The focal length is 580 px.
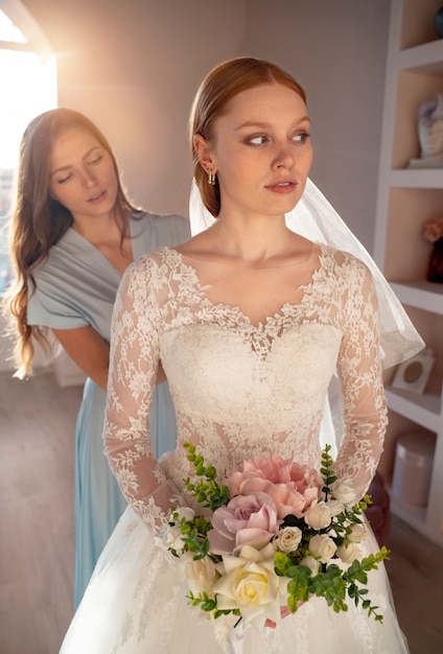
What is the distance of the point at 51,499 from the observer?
9.43 feet

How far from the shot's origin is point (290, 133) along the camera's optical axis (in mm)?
1092

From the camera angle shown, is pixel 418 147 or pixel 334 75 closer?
pixel 418 147

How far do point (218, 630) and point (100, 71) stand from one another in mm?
3960

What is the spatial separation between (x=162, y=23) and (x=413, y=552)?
12.3ft

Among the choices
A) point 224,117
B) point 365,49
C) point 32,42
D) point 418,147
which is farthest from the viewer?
point 32,42

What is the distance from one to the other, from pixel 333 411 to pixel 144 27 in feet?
11.5

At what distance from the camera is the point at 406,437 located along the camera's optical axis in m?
2.71

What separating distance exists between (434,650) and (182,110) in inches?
148

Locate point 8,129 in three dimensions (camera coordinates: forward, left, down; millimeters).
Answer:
(4238, 1566, -1458)

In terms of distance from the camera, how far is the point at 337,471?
1.20m

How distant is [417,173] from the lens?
7.47 feet

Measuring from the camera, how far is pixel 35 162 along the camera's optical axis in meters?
1.46

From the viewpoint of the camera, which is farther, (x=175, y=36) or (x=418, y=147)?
(x=175, y=36)

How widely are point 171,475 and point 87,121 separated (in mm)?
931

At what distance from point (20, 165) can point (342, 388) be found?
0.98m

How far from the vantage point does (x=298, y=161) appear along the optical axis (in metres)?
1.08

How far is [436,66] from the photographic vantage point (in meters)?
2.23

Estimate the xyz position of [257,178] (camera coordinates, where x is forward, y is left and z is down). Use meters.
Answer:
(1.08, -0.07, -0.28)

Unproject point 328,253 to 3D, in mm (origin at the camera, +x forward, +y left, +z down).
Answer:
(1249, -232, -160)

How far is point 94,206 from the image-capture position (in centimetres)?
156

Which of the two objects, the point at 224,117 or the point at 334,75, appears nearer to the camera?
the point at 224,117

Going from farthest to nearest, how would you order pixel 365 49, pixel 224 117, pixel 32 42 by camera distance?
pixel 32 42, pixel 365 49, pixel 224 117
